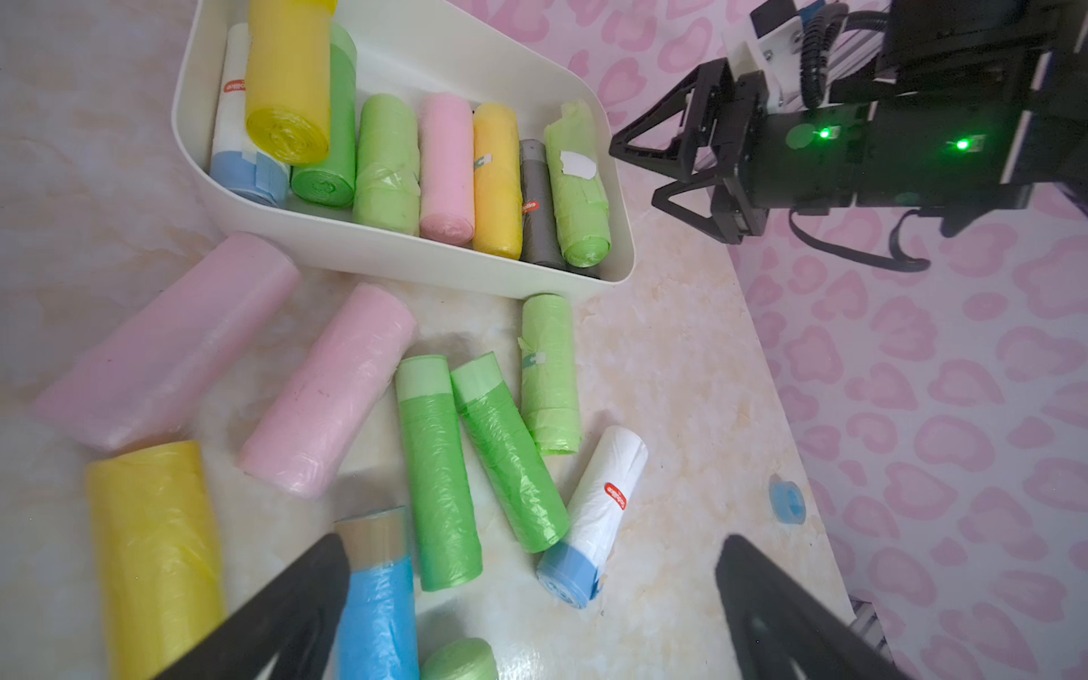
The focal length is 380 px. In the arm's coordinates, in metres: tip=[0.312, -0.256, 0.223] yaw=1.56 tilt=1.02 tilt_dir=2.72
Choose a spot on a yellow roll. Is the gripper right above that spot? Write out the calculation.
Yellow roll: pixel (153, 518)
Going straight down, the gripper lands at: (379, 537)
Gap right in the image: about -0.105 m
Gap up in the image: about 0.010 m
Image right, in the arm's axes = (cos(yaw), sin(yaw)) = (cos(1.56), sin(1.56)) = (0.011, 1.000)
Image up, in the arm's axes = (-sin(yaw), cos(yaw)) = (-1.000, 0.011)
Move = gap right * image right + gap up * image up = -0.105 * (0.011, 1.000) + 0.010 * (-1.000, 0.011) = (-0.011, -0.105) m
Goal = tip + move = (0.312, -0.256) + (-0.011, -0.105) = (0.301, -0.361) m
Length of the move = sqrt((-0.011)^2 + (-0.105)^2) = 0.106 m
Lined up (within 0.02 m)? 0.106 >= 0.02, so no
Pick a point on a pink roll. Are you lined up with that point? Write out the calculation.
Pink roll: pixel (296, 447)
Going straight down, the gripper lands at: (379, 537)
Gap right in the image: about -0.052 m
Gap up in the image: about 0.044 m
Image right, in the arm's axes = (cos(yaw), sin(yaw)) = (cos(1.56), sin(1.56)) = (0.011, 1.000)
Image up, in the arm's axes = (-sin(yaw), cos(yaw)) = (-1.000, 0.011)
Move = gap right * image right + gap up * image up = -0.052 * (0.011, 1.000) + 0.044 * (-1.000, 0.011) = (-0.045, -0.052) m
Goal = tip + move = (0.312, -0.256) + (-0.045, -0.052) = (0.267, -0.308) m
Length of the move = sqrt((-0.045)^2 + (-0.052)^2) = 0.069 m
Lined up (within 0.02 m)? 0.069 >= 0.02, so no
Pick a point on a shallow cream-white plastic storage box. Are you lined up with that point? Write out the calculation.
Shallow cream-white plastic storage box: pixel (428, 48)
Going straight down, the gripper lands at: (379, 537)
Gap right in the image: about -0.017 m (as if seen from straight overhead; perspective puts the point's pixel right of the landing spot)
Gap up in the image: about 0.416 m
Image right, in the arm's axes = (cos(yaw), sin(yaw)) = (cos(1.56), sin(1.56)) = (0.011, 1.000)
Image up, in the arm's axes = (-sin(yaw), cos(yaw)) = (-1.000, 0.011)
Move = gap right * image right + gap up * image up = -0.017 * (0.011, 1.000) + 0.416 * (-1.000, 0.011) = (-0.416, -0.012) m
Goal = tip + move = (0.312, -0.256) + (-0.416, -0.012) = (-0.104, -0.268) m
Length of the move = sqrt((-0.416)^2 + (-0.012)^2) = 0.416 m
Lined up (within 0.02 m)? 0.416 >= 0.02, so no
